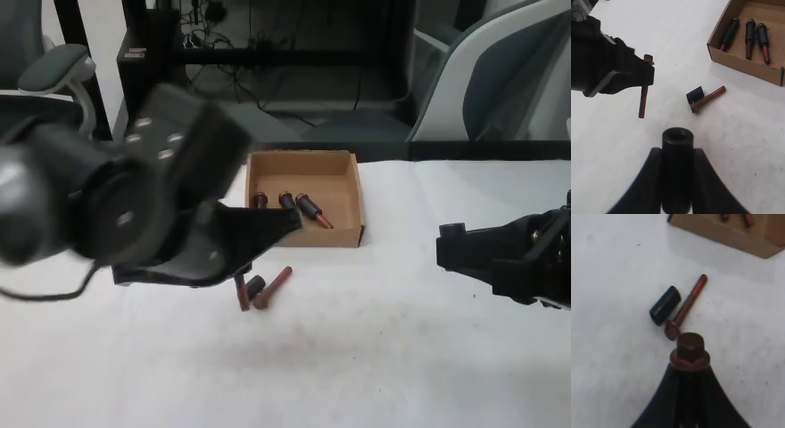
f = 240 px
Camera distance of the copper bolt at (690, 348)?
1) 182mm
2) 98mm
2
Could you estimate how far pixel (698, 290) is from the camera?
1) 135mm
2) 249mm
2
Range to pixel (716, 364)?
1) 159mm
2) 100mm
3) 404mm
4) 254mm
4
